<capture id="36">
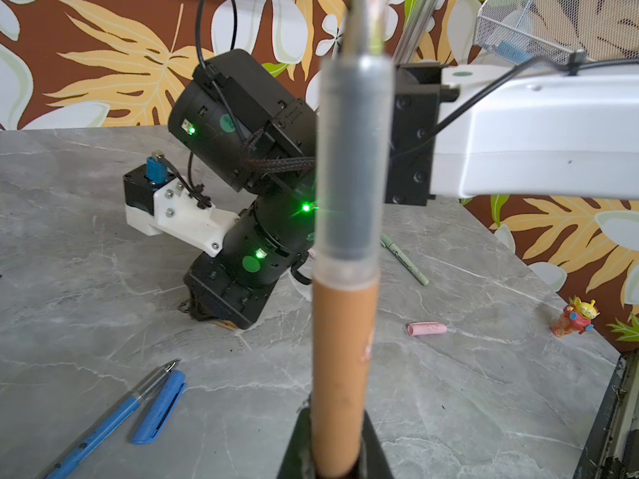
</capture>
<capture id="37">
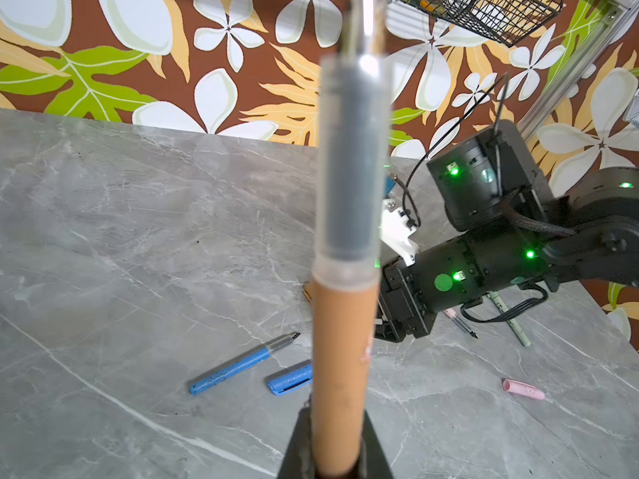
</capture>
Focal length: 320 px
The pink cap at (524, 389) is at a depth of 40.6 cm.
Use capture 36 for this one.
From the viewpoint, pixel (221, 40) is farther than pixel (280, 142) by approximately 32.0 cm.
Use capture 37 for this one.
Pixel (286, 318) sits 37.8 cm from the camera.
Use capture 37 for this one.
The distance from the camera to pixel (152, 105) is 50.0 cm.
